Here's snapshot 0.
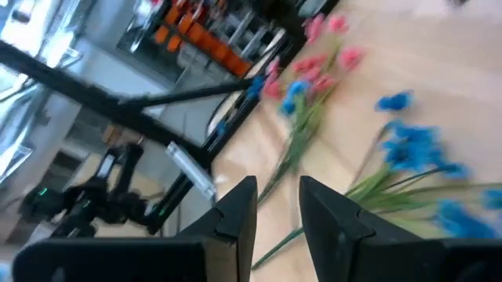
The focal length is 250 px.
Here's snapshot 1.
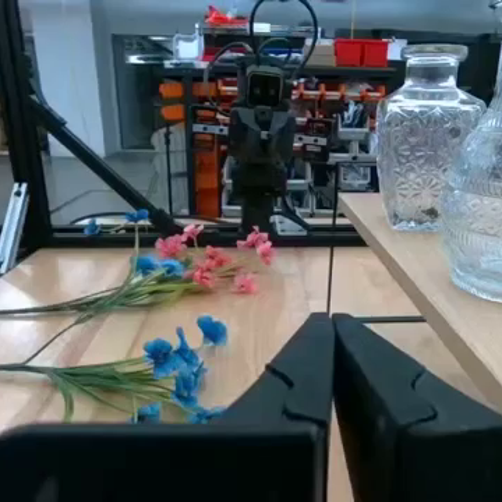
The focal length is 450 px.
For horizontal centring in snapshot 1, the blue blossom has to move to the right.
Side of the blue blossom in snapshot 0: right.
